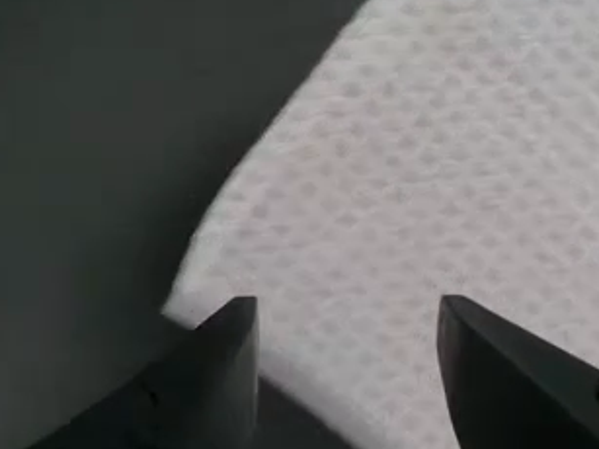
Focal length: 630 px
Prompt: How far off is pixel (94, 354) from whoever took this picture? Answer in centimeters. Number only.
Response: 17.7

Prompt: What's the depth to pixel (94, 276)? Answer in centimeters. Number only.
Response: 17.5

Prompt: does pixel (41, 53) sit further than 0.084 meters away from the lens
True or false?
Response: True

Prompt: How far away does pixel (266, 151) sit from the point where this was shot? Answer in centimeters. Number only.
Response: 17.7

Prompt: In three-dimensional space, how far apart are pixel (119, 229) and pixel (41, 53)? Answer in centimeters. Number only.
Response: 5.2

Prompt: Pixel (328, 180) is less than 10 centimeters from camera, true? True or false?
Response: False

